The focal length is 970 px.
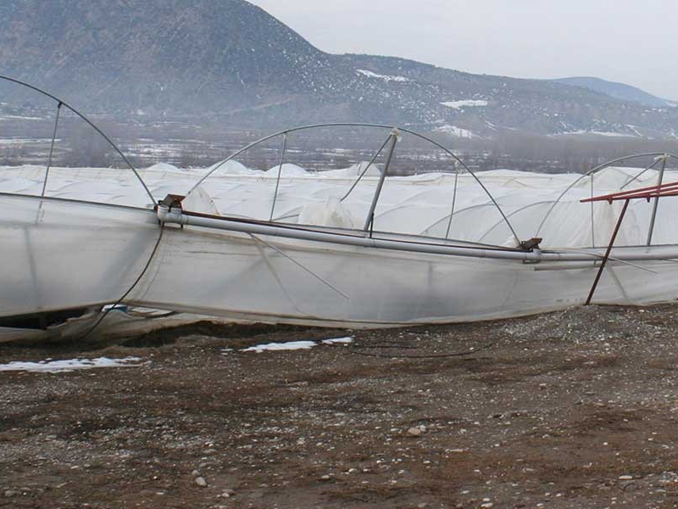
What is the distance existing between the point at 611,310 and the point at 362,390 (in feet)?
19.1

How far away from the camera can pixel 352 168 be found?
106ft

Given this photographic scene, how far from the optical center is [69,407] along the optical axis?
8.28 meters

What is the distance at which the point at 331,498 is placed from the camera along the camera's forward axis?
608 centimetres

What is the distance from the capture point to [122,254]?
11676 millimetres

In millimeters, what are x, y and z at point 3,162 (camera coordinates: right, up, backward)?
(-10285, 2822, -29794)

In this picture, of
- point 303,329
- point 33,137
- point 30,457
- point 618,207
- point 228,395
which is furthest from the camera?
point 33,137

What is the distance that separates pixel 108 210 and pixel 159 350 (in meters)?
1.79

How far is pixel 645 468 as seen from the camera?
633cm

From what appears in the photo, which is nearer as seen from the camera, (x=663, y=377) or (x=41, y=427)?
(x=41, y=427)

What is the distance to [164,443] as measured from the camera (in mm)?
7303

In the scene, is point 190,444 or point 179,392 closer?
point 190,444

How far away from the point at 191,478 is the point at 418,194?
1519 centimetres

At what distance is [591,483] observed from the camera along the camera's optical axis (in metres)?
6.09

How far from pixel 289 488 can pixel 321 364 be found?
4437 mm

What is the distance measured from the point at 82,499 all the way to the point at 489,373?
16.5 ft

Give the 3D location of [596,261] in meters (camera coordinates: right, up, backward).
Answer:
(3.95, -0.11, -14.79)

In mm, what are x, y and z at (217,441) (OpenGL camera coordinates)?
(-926, -1424, -7376)

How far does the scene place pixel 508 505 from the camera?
5772mm

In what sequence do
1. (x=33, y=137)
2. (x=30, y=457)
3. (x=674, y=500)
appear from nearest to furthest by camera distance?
(x=674, y=500) → (x=30, y=457) → (x=33, y=137)

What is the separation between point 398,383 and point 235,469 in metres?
3.06

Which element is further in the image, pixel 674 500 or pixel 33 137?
pixel 33 137

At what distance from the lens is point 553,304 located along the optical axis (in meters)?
14.6
